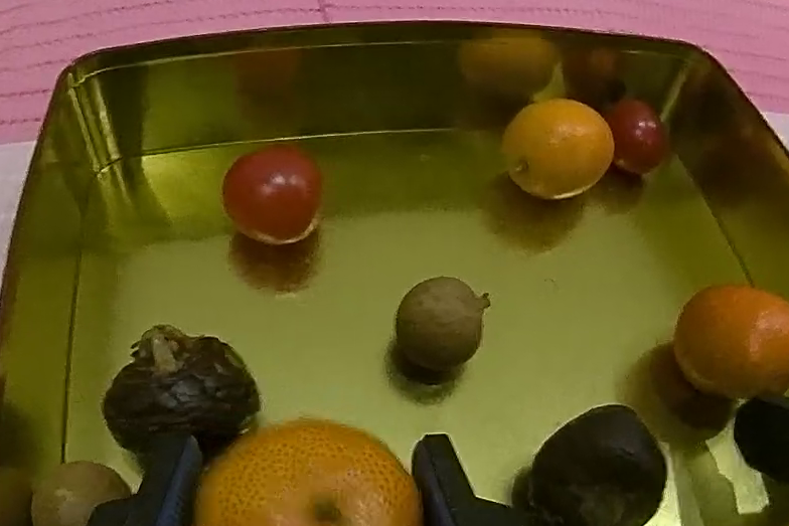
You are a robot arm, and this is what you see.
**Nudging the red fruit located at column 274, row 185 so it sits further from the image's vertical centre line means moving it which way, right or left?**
left

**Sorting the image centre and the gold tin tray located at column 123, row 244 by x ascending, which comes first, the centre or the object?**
the object

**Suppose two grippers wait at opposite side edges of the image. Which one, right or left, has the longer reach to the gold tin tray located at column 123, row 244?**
right

